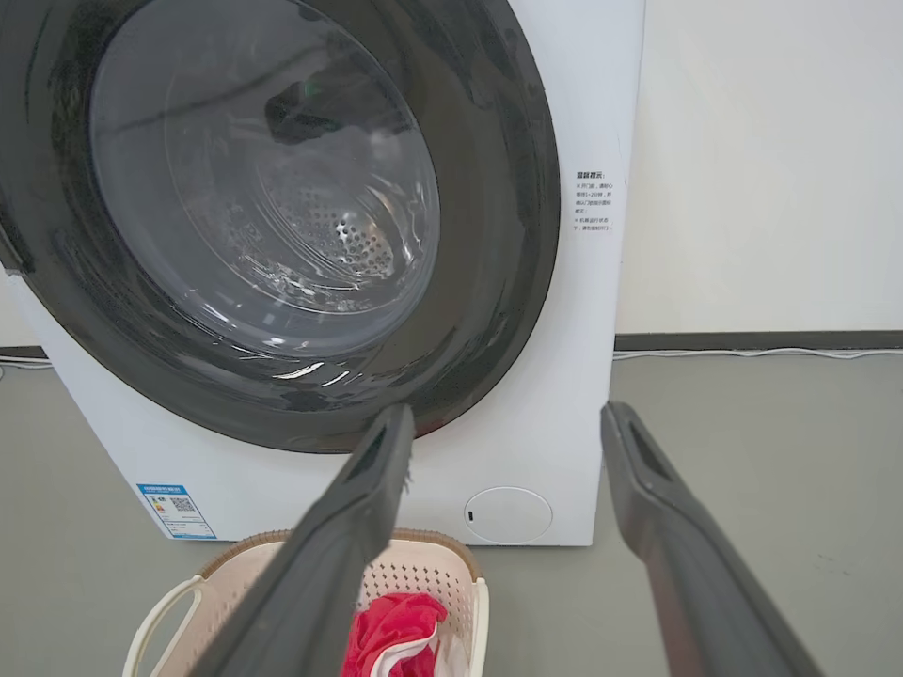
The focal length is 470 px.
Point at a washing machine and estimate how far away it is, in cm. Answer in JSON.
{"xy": [300, 186], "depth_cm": 41.5}
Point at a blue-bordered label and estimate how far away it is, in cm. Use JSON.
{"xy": [166, 496], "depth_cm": 60.1}
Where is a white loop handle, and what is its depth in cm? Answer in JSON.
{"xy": [192, 584], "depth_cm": 44.3}
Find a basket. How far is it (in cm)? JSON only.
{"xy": [426, 562], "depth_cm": 49.5}
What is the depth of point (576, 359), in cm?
45.1
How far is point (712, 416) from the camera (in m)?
0.842
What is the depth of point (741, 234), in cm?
84.7
